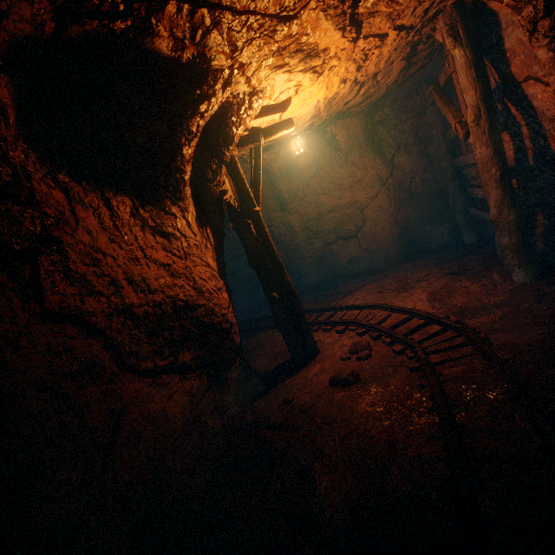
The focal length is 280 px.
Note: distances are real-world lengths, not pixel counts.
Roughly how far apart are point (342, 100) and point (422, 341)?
5152mm

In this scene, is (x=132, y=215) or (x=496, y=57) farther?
(x=496, y=57)

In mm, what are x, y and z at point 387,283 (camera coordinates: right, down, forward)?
(2851, 146, 7211)

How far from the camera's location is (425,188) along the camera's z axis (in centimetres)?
830

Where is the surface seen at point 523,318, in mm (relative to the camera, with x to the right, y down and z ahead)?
(3616, 606, 4082)

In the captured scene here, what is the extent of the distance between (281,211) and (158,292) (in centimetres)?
696

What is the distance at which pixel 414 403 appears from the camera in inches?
132

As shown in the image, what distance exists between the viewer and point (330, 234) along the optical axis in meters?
9.67

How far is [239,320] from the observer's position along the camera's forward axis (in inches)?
401

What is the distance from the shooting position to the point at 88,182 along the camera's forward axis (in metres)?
2.97

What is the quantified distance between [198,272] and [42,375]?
2.10 metres

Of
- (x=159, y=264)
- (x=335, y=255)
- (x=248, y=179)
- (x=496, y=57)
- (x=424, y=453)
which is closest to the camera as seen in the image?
(x=424, y=453)

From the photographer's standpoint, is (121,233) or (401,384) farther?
(401,384)

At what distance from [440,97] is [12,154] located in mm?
6844

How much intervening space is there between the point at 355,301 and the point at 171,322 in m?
4.77

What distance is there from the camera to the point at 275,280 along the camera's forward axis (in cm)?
509

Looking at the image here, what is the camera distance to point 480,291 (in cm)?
523

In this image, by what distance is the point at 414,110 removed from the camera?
7770 millimetres

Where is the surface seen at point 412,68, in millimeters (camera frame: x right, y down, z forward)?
(2876, -4448, 5918)

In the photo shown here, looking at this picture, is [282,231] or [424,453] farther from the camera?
[282,231]

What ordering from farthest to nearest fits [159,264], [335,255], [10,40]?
[335,255] → [159,264] → [10,40]

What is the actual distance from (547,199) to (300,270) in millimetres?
7002

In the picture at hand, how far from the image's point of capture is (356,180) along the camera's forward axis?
8547mm
